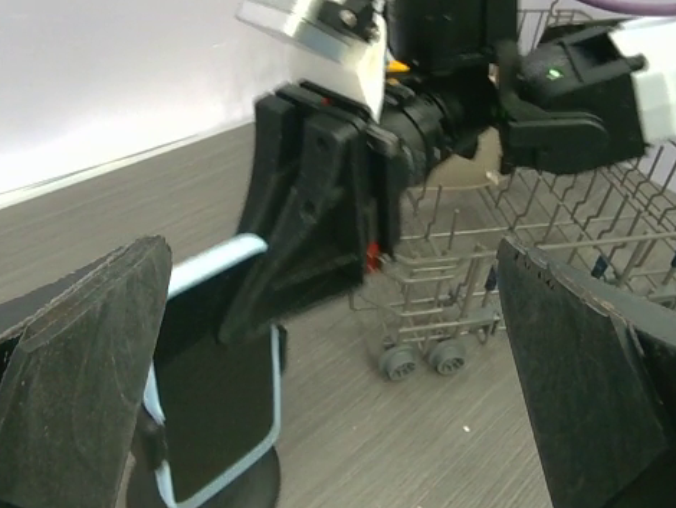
> The phone near x=210, y=397 — how far ahead of the fingertips along the approach axis? Roughly is fine. Reply in plain English.
Along the gripper's pointing direction, the phone near x=210, y=397 lies ahead of the fingertips by 0.02 metres.
> Do I correct left or right to get aligned with the phone near x=210, y=397? Reply in plain English.
Relative to the end effector, the phone near x=210, y=397 falls on the left.
